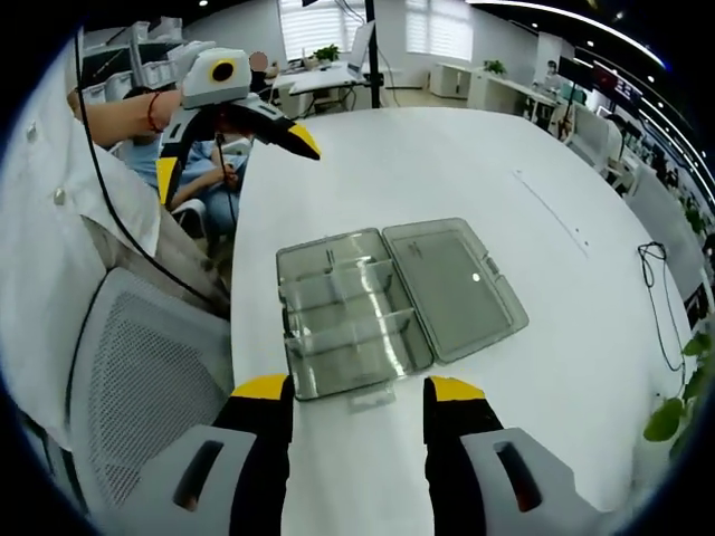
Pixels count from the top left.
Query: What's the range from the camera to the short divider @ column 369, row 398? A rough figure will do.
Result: 6 in
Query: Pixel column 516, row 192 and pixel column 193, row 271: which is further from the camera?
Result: Pixel column 516, row 192
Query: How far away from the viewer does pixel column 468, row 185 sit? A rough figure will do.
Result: 15 in
